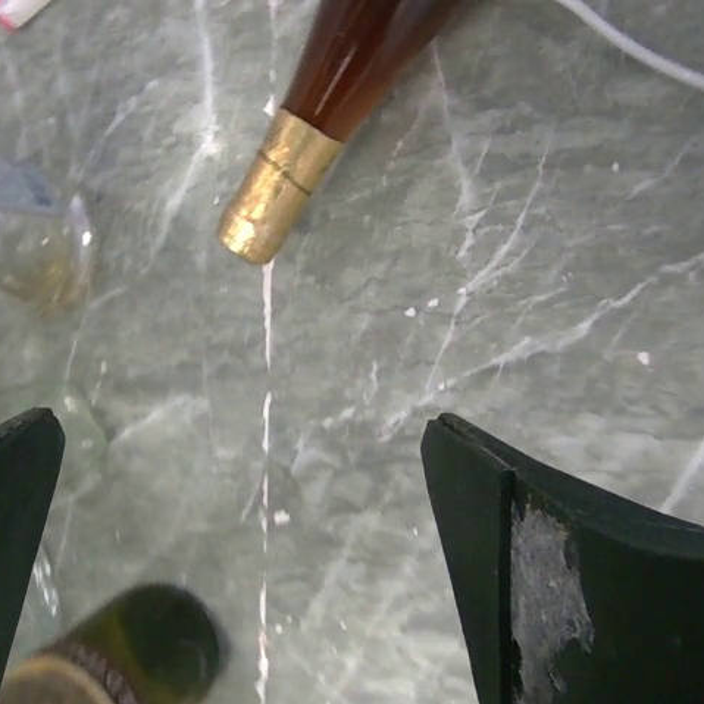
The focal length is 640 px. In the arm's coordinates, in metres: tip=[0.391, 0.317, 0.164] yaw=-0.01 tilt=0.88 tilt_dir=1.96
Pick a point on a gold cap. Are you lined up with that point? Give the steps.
Gold cap: pixel (277, 185)
Spot straight below the gripper: (401, 365)
Error right in the picture ≈ -0.041 m
Error up in the picture ≈ 0.076 m
Picture right, in the arm's axes = (cos(yaw), sin(yaw)) = (cos(-0.01), sin(-0.01)) = (1.000, -0.010)
Picture up, in the arm's axes = (-sin(yaw), cos(yaw)) = (0.010, 1.000)
Move = error right × picture right + error up × picture up = -0.041 × (1.000, -0.010) + 0.076 × (0.010, 1.000) = (-0.040, 0.076) m
Goal = tip + move = (0.391, 0.317) + (-0.040, 0.076) = (0.351, 0.393) m
Distance to move = √((-0.040)² + 0.076²) = 0.086 m
Lined up (within 0.02 m)? 0.086 ≥ 0.02, so no
